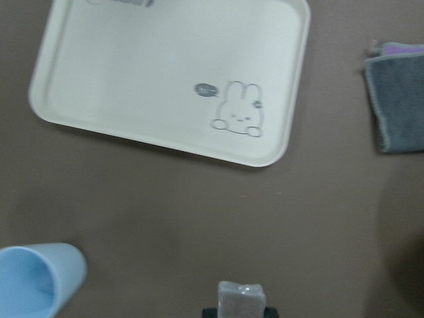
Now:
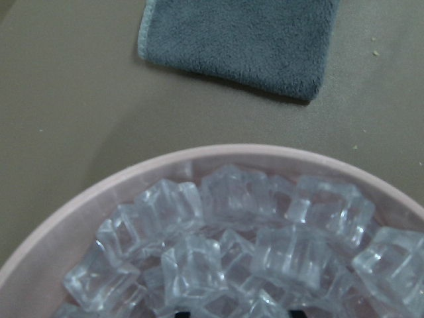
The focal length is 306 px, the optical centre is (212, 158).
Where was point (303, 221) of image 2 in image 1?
out of view
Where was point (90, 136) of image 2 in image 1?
[369, 203]
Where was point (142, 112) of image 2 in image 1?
[392, 181]
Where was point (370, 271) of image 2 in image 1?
out of view
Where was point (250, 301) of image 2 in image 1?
out of view
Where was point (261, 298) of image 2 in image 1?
out of view
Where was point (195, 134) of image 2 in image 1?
out of view
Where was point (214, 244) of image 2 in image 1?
out of view
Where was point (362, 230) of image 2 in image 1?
out of view
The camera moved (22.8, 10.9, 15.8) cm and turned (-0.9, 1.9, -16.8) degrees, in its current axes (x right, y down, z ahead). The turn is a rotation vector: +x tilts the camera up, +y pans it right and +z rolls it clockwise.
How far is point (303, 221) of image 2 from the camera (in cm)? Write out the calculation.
In image 1: out of view, so can't triangulate
Estimated depth ≈ 14.7 cm
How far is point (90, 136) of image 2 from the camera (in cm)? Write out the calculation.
In image 1: (369, 203)
Lens distortion: small
Corrected for the turn = (369, 203) rotated by (0.9, -1.9, 16.8) degrees = (338, 239)
Shift in x = 338 − 90 = 248 px
Pixels from centre = 338 − 212 = 126 px
Depth = (focal length × move right − pixels from centre × move ahead) / shift = (306 × 22.8 − 126 × 15.8) / 248 = (6976.8 − 1990.8) / 248 = 4986 / 248 = 20.1 cm
